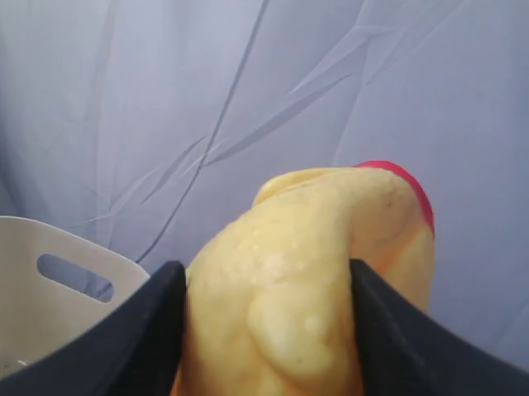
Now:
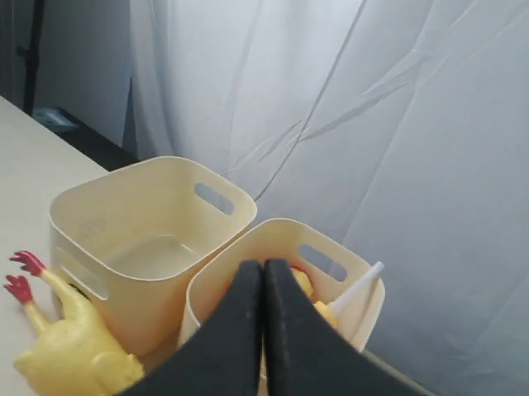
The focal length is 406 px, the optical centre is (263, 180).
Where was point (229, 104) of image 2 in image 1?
[88, 121]
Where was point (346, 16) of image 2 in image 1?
out of view
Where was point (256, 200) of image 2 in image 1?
[146, 255]
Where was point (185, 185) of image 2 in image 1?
[20, 261]
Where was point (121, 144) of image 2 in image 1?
out of view
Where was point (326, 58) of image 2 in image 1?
[231, 44]
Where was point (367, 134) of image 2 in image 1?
[300, 147]
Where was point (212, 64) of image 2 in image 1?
[53, 64]
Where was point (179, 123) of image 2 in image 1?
[10, 156]
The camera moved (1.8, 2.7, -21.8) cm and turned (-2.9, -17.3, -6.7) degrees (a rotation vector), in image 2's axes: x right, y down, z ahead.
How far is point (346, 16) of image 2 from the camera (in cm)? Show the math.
Same point in image 1: out of view, so can't triangulate
Depth ≈ 60.5 cm
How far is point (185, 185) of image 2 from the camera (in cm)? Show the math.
Same point in image 1: (20, 261)
Lens distortion: small
Without the rotation = (20, 261) rotated by (2.9, 17.3, 6.7) degrees = (160, 213)
Disparity in y = 213 - 185 = 28 px
Pixels from centre = 213 - 180 = 33 px
Depth = (focal length × move down - pixels from centre × move ahead) / disparity = (406 × 2.7 - 33 × (-21.8)) / 28 = (1096.2 - (-719.4)) / 28 = 1815.6 / 28 = 64.8 cm
